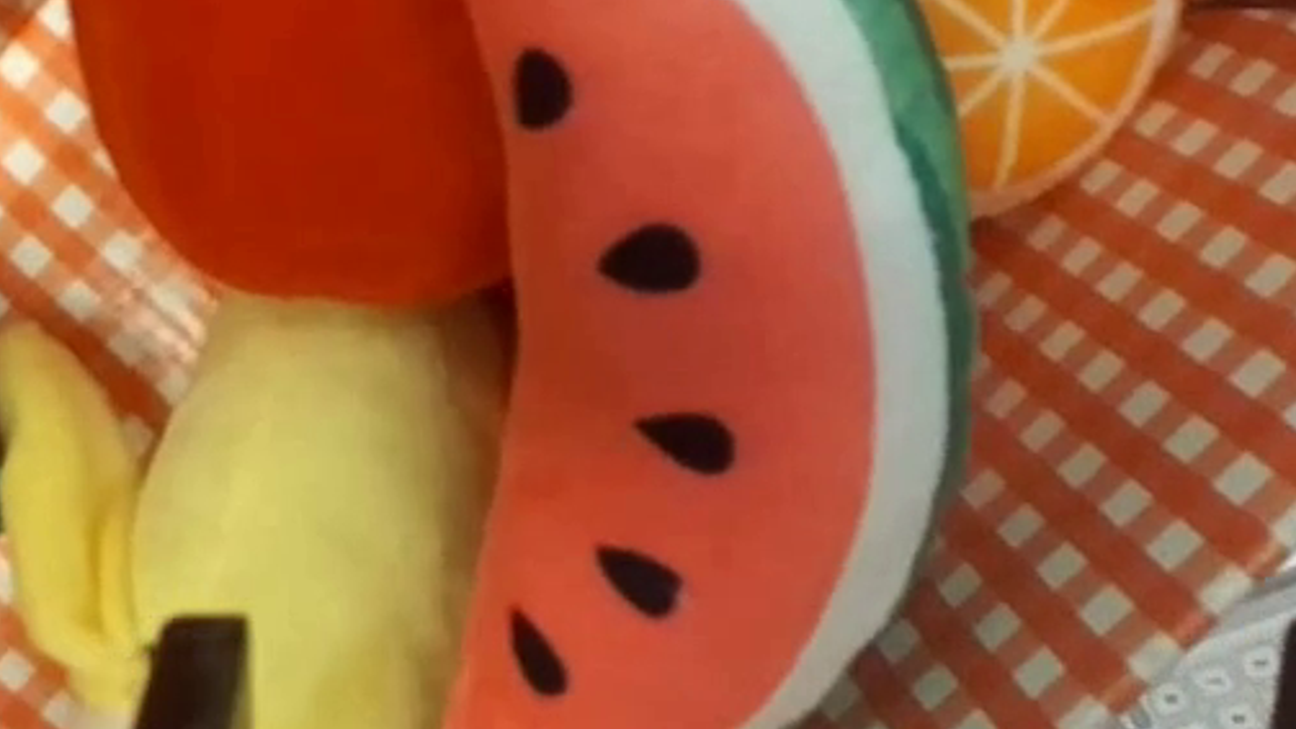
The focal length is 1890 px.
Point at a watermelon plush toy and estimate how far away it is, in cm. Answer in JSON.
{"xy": [694, 11], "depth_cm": 18.6}
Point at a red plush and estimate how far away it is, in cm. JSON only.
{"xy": [282, 63], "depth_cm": 22.5}
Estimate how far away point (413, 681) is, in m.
0.265
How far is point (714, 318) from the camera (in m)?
0.201
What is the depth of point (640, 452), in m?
0.214
